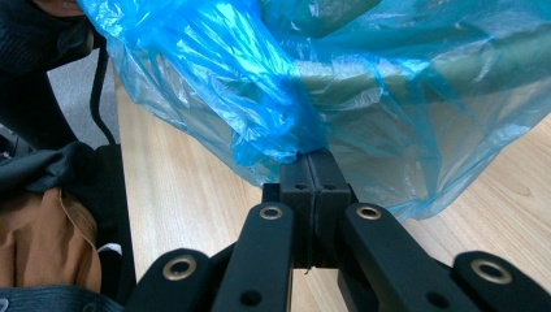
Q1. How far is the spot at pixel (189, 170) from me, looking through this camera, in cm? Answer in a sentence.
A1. The spot at pixel (189, 170) has a depth from the camera of 30.8 cm.

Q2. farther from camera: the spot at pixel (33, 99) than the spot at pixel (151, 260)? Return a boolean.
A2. True

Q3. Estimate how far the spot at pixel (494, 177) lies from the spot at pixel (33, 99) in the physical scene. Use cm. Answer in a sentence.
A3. Taking depth into account, the spot at pixel (33, 99) and the spot at pixel (494, 177) are 58.2 cm apart.

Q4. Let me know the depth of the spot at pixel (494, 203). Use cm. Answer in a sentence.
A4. By my estimate, the spot at pixel (494, 203) is 24.9 cm from the camera.

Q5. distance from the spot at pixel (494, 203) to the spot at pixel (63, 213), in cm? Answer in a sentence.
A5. The straight-line distance between the spot at pixel (494, 203) and the spot at pixel (63, 213) is 43.1 cm.

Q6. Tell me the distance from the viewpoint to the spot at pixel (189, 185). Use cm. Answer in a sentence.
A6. The picture puts the spot at pixel (189, 185) at a depth of 29.8 cm.

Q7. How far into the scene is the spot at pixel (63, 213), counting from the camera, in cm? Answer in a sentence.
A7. From the viewpoint of this photo, the spot at pixel (63, 213) is 30.6 cm away.

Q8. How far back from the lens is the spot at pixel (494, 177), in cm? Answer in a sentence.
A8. Seen from the camera, the spot at pixel (494, 177) lies at a depth of 26.2 cm.

